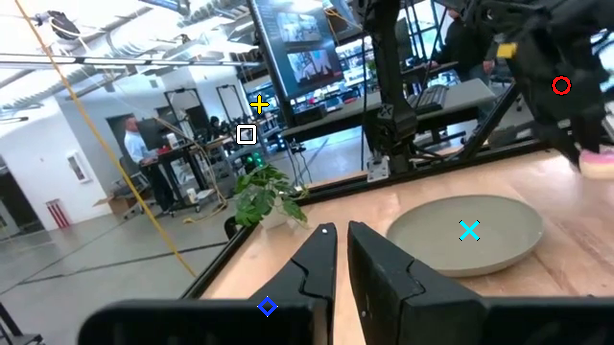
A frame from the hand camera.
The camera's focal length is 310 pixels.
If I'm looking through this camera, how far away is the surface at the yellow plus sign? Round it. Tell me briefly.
4.84 metres from the camera.

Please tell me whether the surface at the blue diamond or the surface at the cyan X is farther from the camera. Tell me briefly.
The surface at the cyan X.

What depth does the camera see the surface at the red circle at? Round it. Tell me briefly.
0.37 metres.

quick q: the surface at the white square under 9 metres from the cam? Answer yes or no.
Yes

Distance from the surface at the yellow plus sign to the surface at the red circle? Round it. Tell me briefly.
approx 4.70 metres

